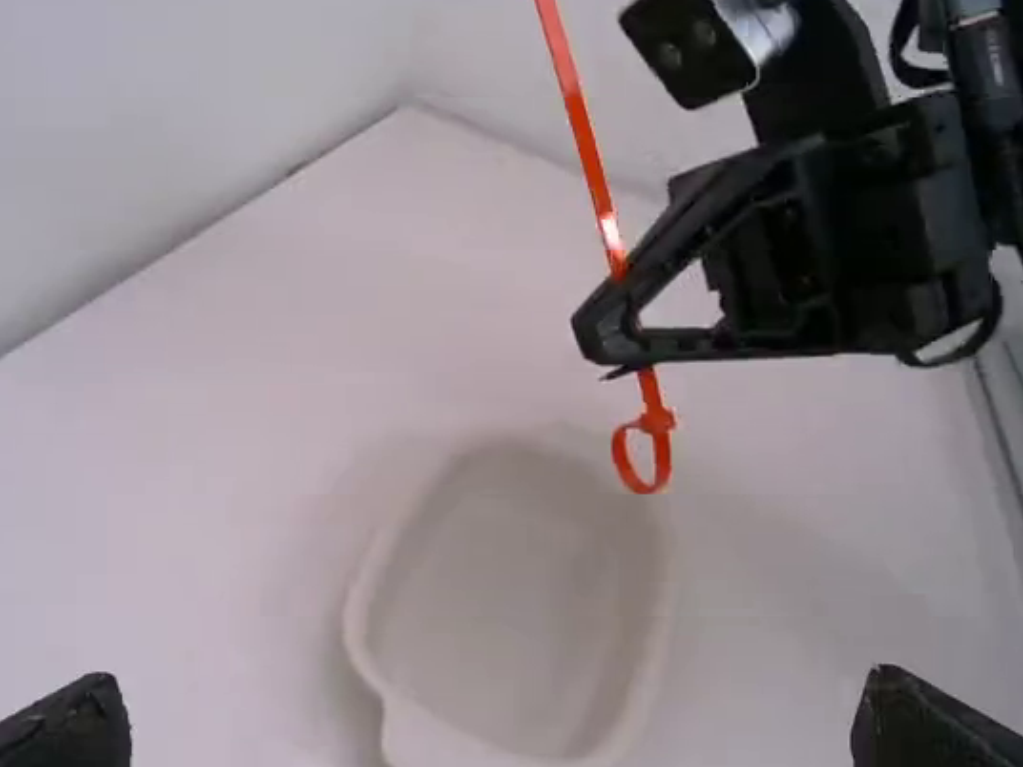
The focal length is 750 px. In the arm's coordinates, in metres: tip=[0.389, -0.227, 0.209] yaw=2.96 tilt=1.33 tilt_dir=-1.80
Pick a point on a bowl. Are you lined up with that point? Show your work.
Bowl: at (436, 737)
Going straight down, the gripper lands: below the picture
Offset right in the picture ≈ 0.017 m
Offset up in the picture ≈ 0.100 m
Picture right, in the arm's axes = (cos(yaw), sin(yaw)) = (cos(2.96), sin(2.96)) = (-0.984, 0.181)
Picture up, in the arm's axes = (-sin(yaw), cos(yaw)) = (-0.181, -0.984)
Move = offset right * picture right + offset up * picture up = 0.017 * (-0.984, 0.181) + 0.100 * (-0.181, -0.984) = (-0.035, -0.095) m
Goal = tip + move = (0.389, -0.227) + (-0.035, -0.095) = (0.354, -0.322) m
Length of the move = sqrt((-0.035)^2 + (-0.095)^2) = 0.101 m
Lined up (within 0.02 m)? 0.101 >= 0.02, so no
